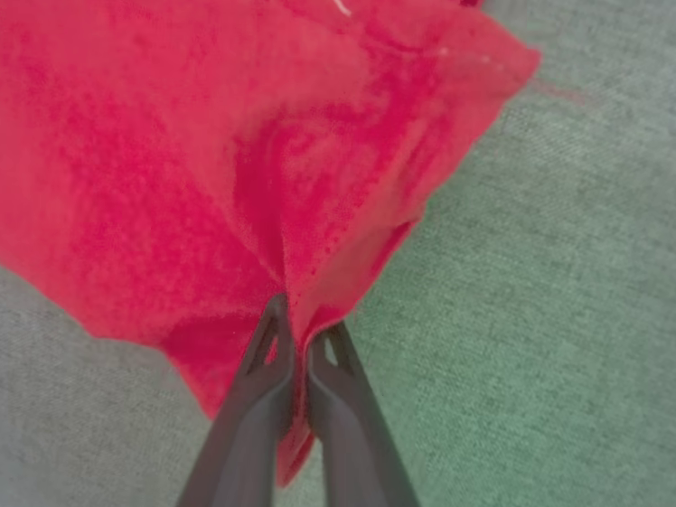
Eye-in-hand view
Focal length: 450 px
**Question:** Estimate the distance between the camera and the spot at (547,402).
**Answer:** 11.0cm

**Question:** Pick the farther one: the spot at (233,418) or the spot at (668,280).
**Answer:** the spot at (668,280)

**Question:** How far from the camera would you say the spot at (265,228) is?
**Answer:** 10.1cm

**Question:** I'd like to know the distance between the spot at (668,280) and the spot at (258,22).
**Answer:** 10.7cm

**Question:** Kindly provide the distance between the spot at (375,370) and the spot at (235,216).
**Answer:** 5.0cm

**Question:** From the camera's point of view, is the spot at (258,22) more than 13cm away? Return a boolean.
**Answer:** false

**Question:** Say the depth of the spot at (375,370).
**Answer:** 11.2cm

